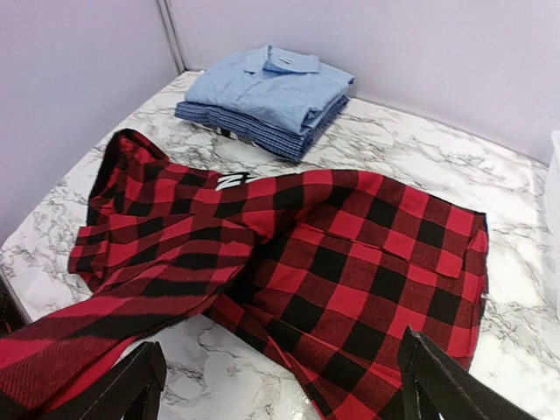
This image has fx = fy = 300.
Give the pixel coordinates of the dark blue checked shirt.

(241,122)

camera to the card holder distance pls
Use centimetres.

I don't see any card holder in this image.

